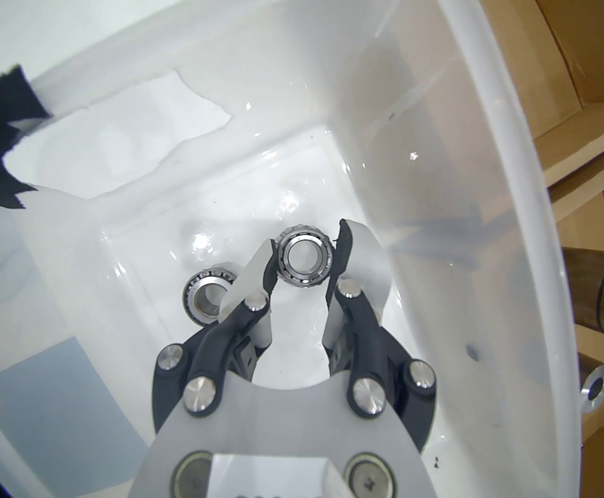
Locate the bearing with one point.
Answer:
[304,256]

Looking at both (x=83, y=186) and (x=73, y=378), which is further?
(x=73, y=378)

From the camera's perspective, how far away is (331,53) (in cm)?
14.2

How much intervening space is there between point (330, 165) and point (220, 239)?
0.088 meters

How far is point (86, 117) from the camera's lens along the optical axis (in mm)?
61

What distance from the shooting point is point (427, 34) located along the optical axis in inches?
2.42

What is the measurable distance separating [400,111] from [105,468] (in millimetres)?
311

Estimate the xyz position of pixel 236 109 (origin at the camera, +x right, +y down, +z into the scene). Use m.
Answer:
(-0.038, -0.083, 0.144)

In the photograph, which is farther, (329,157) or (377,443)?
(329,157)

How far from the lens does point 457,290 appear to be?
0.104 meters

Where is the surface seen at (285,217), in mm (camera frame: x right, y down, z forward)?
(-6, -14, 151)

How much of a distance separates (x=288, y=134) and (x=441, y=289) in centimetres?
12.9

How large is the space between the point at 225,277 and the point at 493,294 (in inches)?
5.19

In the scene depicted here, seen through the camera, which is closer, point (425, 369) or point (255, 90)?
point (425, 369)

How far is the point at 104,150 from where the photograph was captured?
8.0 centimetres

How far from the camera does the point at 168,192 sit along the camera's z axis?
0.146 metres

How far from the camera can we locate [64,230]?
143 millimetres

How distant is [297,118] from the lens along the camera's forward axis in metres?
0.146
